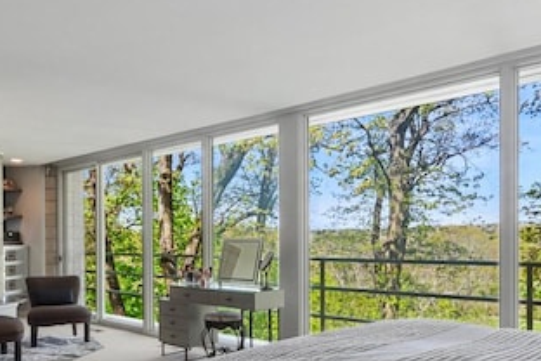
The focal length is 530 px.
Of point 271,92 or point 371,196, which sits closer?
point 271,92

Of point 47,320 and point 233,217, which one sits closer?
point 47,320

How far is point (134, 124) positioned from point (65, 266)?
3.15 m

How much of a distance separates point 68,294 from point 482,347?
4.93m

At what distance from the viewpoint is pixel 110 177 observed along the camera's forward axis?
24.1ft

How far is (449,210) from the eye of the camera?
18.7 feet

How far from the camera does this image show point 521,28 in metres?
3.20

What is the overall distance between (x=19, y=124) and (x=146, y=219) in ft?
5.63

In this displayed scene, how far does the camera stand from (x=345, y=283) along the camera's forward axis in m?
6.10

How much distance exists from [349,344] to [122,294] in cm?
570

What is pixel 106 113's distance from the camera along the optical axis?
4.92 meters

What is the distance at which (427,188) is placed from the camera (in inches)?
233

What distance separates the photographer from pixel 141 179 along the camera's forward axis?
672 centimetres

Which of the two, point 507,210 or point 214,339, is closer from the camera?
point 507,210

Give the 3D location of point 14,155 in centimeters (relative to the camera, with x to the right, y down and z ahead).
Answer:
(-346, -32, 707)

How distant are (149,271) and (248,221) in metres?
1.34

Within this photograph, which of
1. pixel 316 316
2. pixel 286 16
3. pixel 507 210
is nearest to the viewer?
pixel 286 16

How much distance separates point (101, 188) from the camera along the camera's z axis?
7.02 m

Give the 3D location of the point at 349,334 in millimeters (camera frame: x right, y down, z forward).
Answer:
(326, 647, 2184)

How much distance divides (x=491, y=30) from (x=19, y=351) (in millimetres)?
4313

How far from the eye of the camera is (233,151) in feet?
21.1

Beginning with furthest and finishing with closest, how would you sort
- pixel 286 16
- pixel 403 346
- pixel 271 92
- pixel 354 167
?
pixel 354 167 → pixel 271 92 → pixel 286 16 → pixel 403 346

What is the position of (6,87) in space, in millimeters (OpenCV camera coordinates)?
(-2014, -690, 4038)
